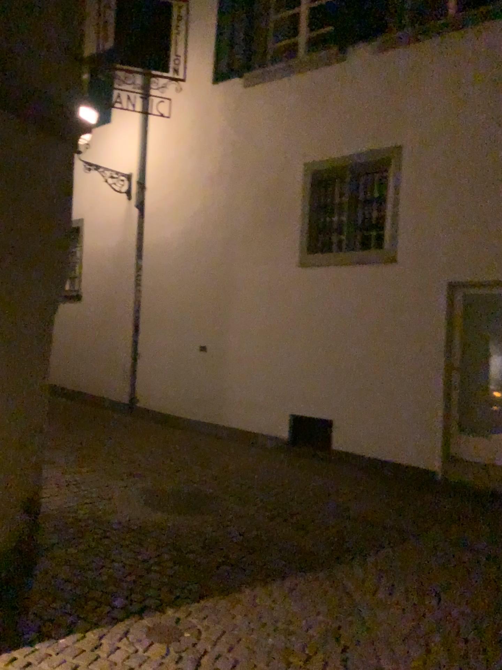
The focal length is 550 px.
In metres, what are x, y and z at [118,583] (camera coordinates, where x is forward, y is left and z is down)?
(3.41, 0.82, 1.58)

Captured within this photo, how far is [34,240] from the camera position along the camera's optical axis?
342 cm

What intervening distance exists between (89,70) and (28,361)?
2038 millimetres

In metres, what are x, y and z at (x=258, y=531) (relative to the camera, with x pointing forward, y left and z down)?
(4.47, -0.07, 1.64)

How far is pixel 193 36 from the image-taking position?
4.24 m

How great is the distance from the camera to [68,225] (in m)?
3.71

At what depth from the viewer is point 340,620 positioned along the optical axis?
3.21 metres

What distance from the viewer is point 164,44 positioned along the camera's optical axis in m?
3.91

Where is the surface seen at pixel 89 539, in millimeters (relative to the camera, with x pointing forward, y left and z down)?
(3998, 1165, 1527)

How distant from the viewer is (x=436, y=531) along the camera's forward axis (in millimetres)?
4648

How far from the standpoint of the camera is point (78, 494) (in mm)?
4879

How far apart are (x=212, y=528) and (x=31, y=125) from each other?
3200 millimetres

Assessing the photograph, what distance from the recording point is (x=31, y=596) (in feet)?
10.3

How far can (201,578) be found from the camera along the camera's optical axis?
11.7 feet

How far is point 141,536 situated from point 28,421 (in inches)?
53.2

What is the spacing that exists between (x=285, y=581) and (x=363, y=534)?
1.16 metres
